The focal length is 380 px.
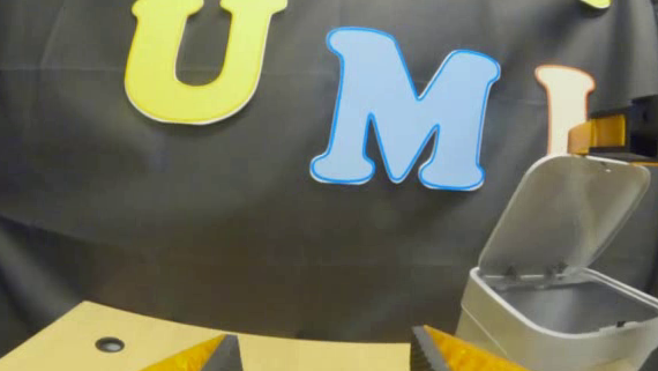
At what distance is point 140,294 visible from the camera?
69.1 cm

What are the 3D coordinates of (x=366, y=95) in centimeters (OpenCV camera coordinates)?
(6.9, -18.5, 64.9)

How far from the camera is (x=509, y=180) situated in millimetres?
686

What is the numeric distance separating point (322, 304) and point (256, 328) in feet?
0.502

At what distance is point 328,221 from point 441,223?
0.225 metres

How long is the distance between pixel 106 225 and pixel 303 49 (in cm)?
56.8

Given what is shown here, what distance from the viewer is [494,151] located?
67.7 centimetres

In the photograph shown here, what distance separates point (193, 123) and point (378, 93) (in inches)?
13.73

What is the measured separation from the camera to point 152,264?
2.238 feet

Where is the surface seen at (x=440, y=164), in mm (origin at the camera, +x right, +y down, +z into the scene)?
(209, -43, 669)

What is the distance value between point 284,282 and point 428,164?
0.379m

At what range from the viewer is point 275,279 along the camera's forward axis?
701mm

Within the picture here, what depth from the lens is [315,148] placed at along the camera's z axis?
2.224ft

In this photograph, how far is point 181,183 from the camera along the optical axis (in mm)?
667

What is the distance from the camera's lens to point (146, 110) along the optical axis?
2.089ft

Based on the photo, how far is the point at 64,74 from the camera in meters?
0.619

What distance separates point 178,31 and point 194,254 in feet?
1.651

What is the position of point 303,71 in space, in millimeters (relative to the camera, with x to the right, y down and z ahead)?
(-48, -243, 660)
